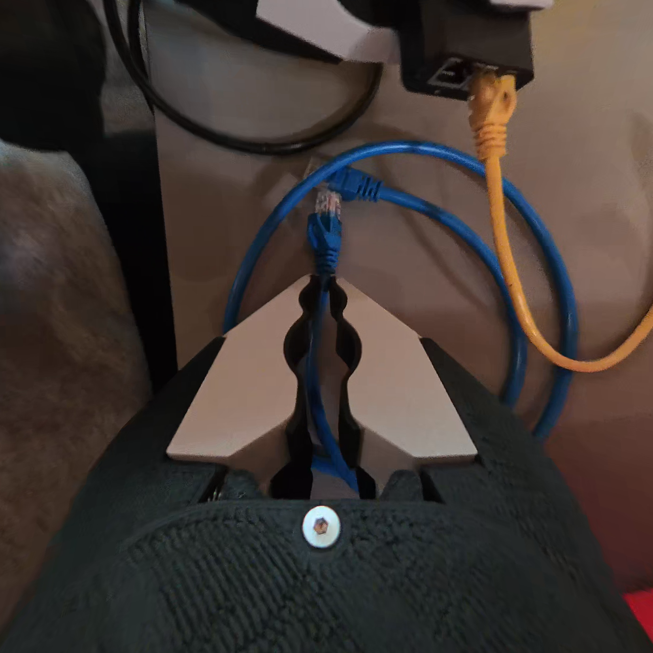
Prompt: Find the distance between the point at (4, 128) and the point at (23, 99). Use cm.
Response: Roughly 1.2 cm in a straight line.

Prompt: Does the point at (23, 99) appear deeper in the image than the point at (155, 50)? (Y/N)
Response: N

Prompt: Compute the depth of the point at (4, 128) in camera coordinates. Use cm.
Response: The camera is 6.6 cm from the point at (4, 128).

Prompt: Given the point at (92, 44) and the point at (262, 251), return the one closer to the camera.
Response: The point at (92, 44) is in front.

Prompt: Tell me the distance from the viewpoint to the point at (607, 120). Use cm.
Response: 19.4 cm from the camera.

